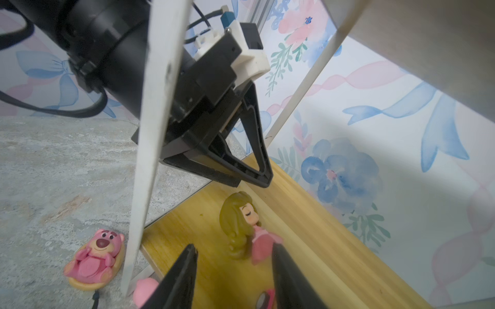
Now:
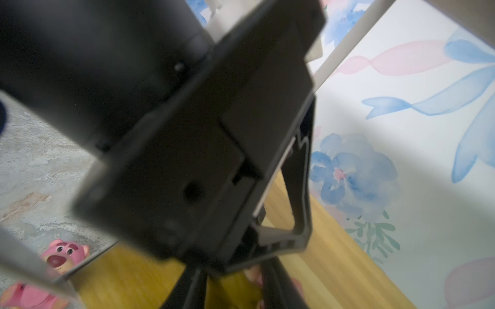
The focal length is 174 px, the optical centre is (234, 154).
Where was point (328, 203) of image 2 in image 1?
[325, 202]
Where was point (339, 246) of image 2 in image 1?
[325, 224]
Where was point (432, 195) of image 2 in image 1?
[409, 184]
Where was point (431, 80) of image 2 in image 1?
[393, 90]
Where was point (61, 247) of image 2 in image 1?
[105, 233]
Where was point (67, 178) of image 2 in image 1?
[102, 184]
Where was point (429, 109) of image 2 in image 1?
[395, 113]
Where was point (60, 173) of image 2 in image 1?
[97, 181]
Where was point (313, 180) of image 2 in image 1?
[309, 182]
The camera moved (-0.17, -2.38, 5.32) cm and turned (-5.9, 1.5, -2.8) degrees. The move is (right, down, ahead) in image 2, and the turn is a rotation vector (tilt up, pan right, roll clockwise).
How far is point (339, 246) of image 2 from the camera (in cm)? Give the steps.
Match in image 1: (325, 224)
Lens distortion: small
Without the rotation = (325, 224) rotated by (5.9, -1.5, 2.8) degrees = (313, 207)
Parallax in y = 207 - 246 = -39 px
Pixels from centre = 207 - 154 = 53 px
Depth = (focal length × move down - pixels from centre × move ahead) / parallax = (174 × (-2.38) - 53 × 5.32) / (-39) = (-414.12 - 281.96) / (-39) = -696.08 / (-39) = 17.8 cm
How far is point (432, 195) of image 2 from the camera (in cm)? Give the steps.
Match in image 1: (409, 184)
Lens distortion: small
Without the rotation = (409, 184) rotated by (5.9, -1.5, 2.8) degrees = (396, 173)
Parallax in x = 396 - 432 = -36 px
Pixels from centre = 396 - 234 = 162 px
Depth = (focal length × move right - pixels from centre × move ahead) / parallax = (174 × (-0.17) - 162 × 5.32) / (-36) = (-29.58 - 861.84) / (-36) = -891.42 / (-36) = 24.8 cm
